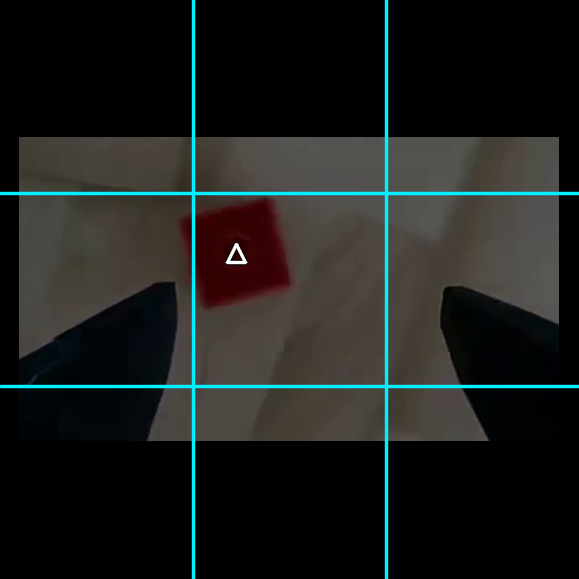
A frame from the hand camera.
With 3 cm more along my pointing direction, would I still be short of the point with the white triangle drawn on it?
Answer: Yes
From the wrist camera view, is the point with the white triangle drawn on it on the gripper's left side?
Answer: Yes
